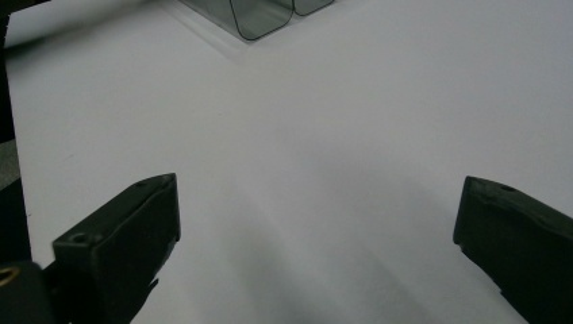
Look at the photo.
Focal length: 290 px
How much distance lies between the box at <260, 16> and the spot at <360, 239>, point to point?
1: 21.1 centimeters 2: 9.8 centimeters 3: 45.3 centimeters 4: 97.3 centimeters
1
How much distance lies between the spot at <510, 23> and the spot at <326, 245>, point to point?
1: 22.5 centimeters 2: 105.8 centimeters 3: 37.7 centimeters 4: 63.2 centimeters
1
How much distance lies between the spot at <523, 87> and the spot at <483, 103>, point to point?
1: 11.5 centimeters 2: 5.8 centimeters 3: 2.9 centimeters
3
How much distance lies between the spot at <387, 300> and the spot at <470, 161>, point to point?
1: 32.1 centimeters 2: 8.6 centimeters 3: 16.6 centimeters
2
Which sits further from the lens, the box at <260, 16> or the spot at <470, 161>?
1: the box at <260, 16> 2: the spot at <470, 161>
1
